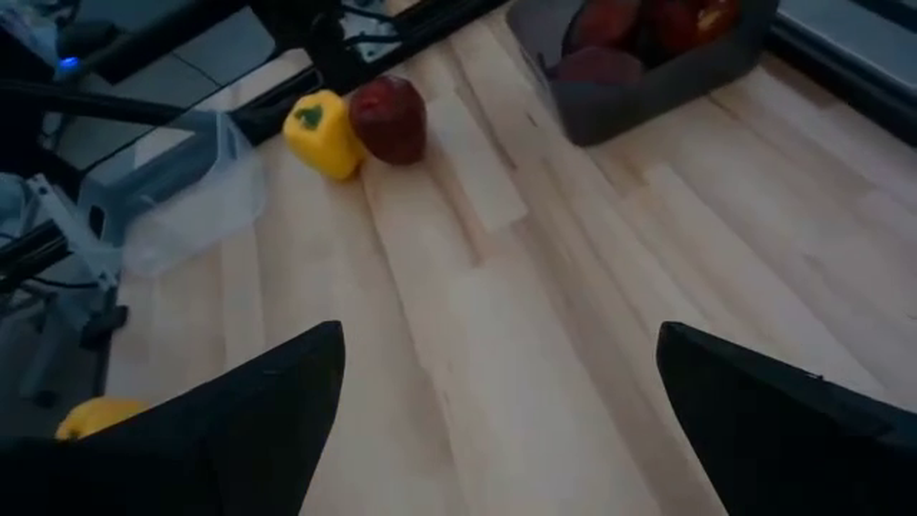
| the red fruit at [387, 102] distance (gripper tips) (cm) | 36.5 |
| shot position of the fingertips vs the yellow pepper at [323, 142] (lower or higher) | lower |
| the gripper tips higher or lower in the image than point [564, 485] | higher |
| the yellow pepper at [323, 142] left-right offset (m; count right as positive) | -0.150 |
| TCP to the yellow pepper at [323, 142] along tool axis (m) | 0.379 |
